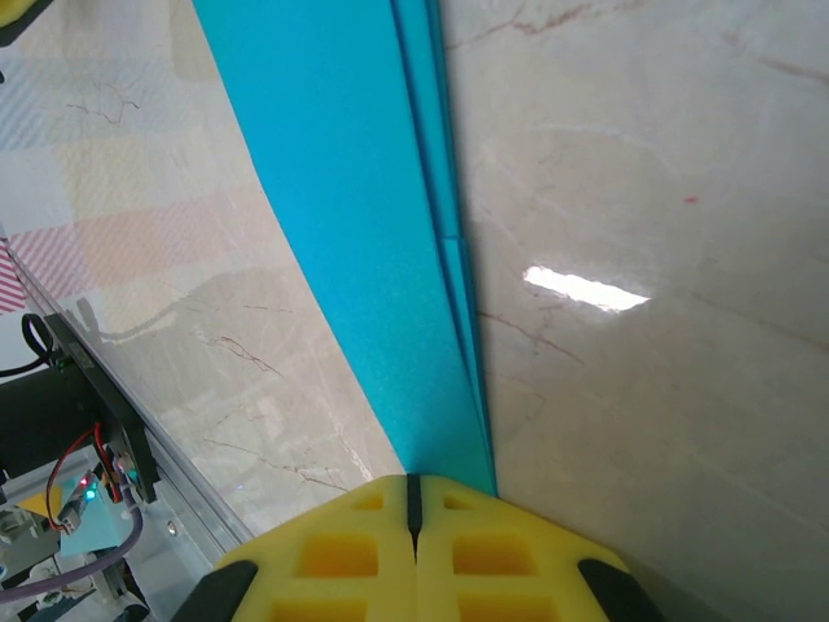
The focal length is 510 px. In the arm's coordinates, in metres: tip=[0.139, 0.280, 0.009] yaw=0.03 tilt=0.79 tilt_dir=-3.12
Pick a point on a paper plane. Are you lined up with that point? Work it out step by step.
Paper plane: at (350, 195)
Going straight down, the gripper lands at: (428, 495)
Error right in the picture ≈ -0.012 m
Error up in the picture ≈ 0.054 m
Picture right, in the arm's axes = (cos(yaw), sin(yaw)) = (cos(0.03), sin(0.03)) = (1.000, 0.030)
Picture up, in the arm's axes = (-sin(yaw), cos(yaw)) = (-0.030, 1.000)
Move = error right × picture right + error up × picture up = -0.012 × (1.000, 0.030) + 0.054 × (-0.030, 1.000) = (-0.014, 0.054) m
Goal = tip + move = (0.139, 0.280) + (-0.014, 0.054) = (0.125, 0.334) m
Length of the move = √((-0.014)² + 0.054²) = 0.056 m
Lined up (within 0.02 m)? 0.056 ≥ 0.02, so no
